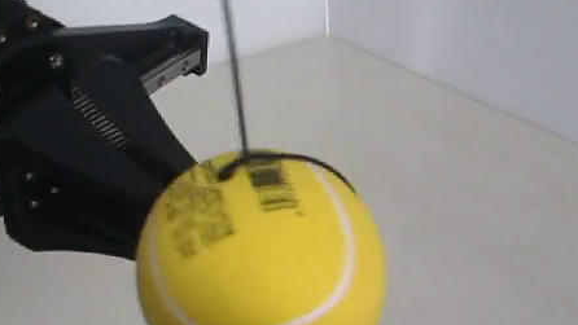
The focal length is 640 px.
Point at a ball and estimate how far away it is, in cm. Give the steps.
Position in the image: (261, 269)
Opposite edges: (136, 271), (384, 271)
Size in the image = 384 - 136 = 248 px
Actual size ≈ 5.1 cm
Distance from the camera = focal length · actual size / size in the image = 640 · 5.1 / 248 = 13.2 cm
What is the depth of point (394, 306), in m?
0.475
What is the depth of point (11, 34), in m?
0.198
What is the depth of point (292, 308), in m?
0.119
